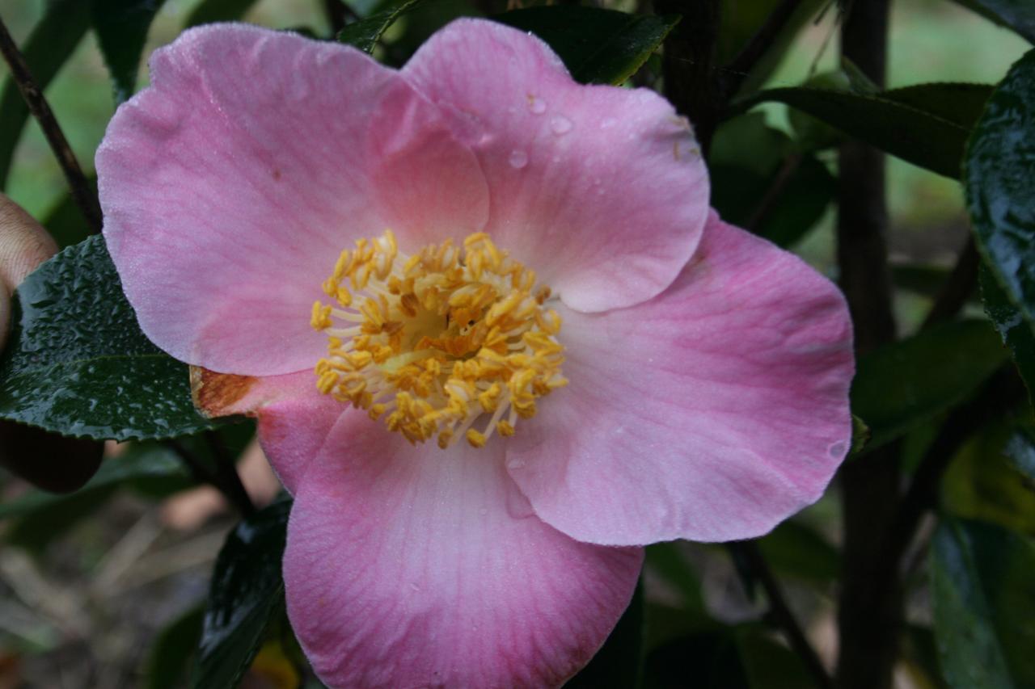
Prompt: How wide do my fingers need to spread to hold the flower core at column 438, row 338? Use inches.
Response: 1.1 in

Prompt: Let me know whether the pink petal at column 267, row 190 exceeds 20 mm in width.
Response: yep

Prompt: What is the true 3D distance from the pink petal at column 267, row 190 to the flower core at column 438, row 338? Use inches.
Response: 1.1 in

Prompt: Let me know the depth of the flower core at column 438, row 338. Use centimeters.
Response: 17.7 cm

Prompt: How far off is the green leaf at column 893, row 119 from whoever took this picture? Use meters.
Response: 0.177 m

